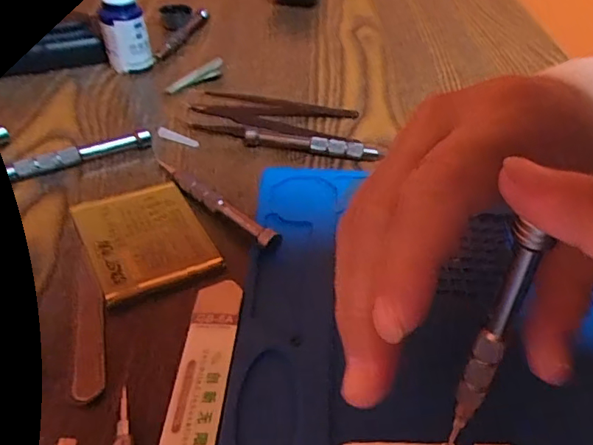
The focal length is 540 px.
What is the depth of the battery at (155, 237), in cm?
27.0
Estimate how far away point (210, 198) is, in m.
0.287
